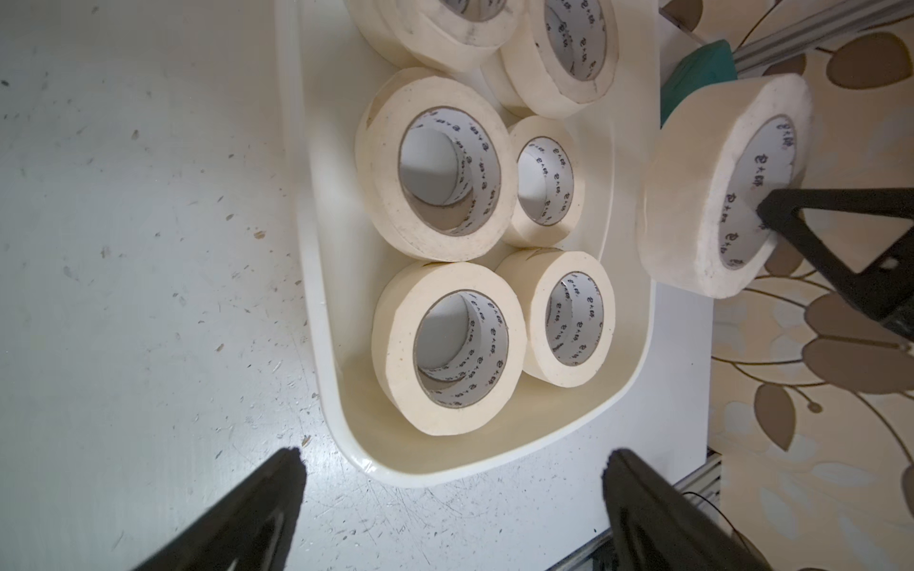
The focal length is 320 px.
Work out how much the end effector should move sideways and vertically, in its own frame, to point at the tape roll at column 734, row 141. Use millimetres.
You'd move 139 millimetres to the right and 76 millimetres up.
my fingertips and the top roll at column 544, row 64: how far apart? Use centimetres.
It's 27.8 centimetres.
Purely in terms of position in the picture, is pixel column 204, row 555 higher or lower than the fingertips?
Pixel column 204, row 555 is lower in the picture.
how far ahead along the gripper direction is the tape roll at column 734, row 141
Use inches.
The tape roll at column 734, row 141: 4.3 inches.
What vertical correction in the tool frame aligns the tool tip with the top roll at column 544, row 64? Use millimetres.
The TCP, moving up or down in the gripper's frame to center on the top roll at column 544, row 64, needs to go 120 millimetres up.
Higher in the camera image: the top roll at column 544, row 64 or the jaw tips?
In the camera image, the top roll at column 544, row 64 appears higher than the jaw tips.
